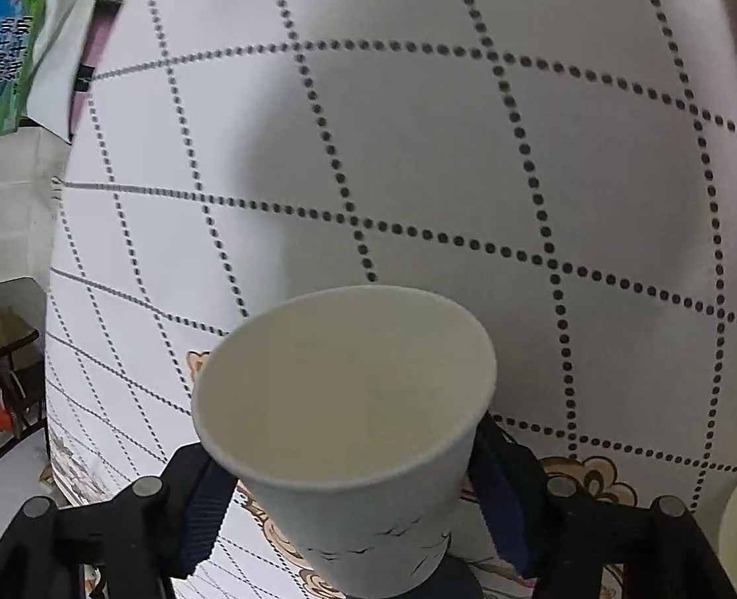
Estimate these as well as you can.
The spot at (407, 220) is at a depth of 113 millimeters.
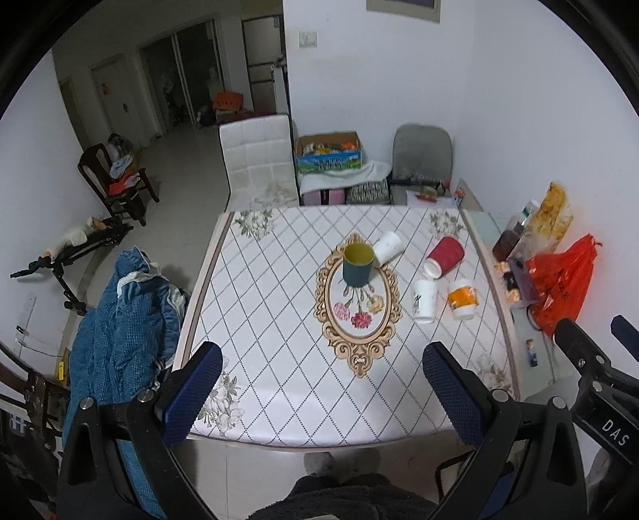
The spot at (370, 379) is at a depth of 480 millimeters.
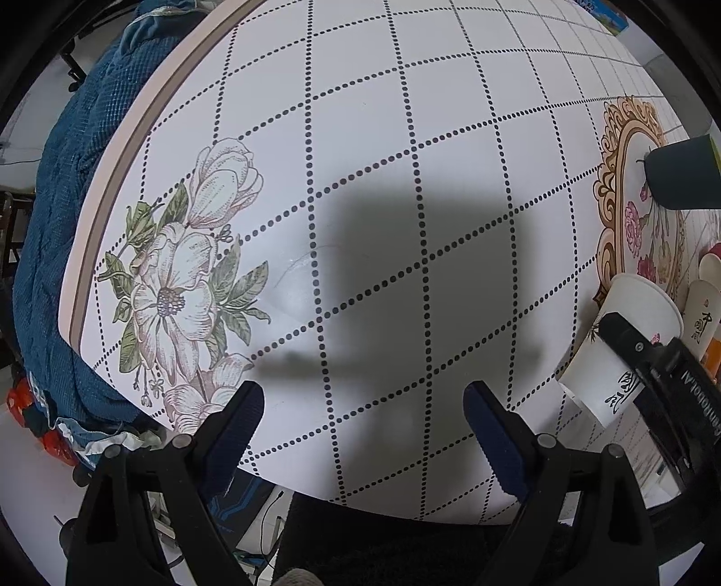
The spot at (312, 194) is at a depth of 199 millimeters.
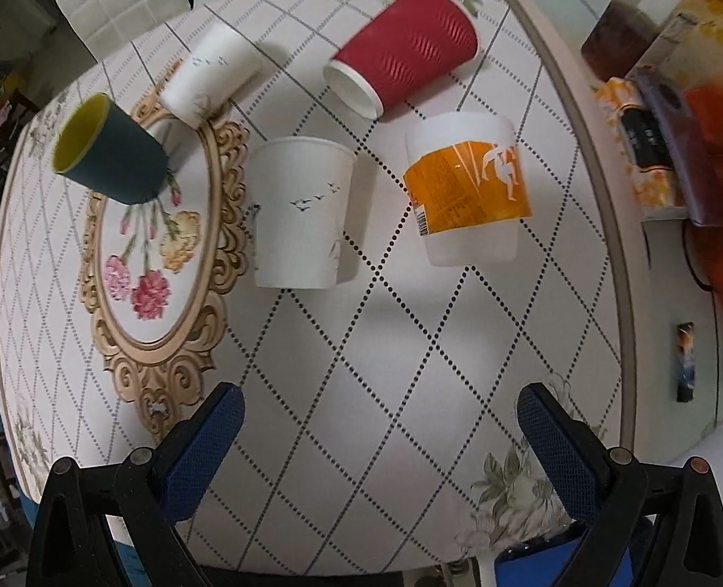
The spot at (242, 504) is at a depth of 296 millimeters.
